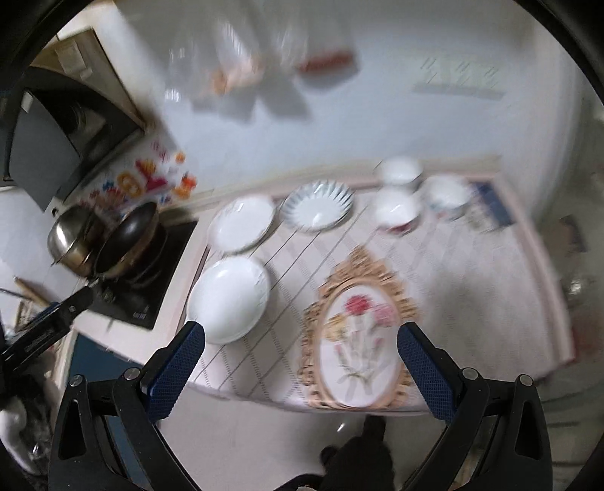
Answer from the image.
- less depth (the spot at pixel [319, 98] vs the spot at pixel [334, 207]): The spot at pixel [319, 98].
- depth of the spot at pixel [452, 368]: 3 inches.
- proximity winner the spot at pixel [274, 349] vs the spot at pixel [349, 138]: The spot at pixel [274, 349].
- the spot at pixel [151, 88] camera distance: 16 inches.
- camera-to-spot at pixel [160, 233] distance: 25 inches.
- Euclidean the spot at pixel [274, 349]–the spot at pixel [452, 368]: 15 inches.
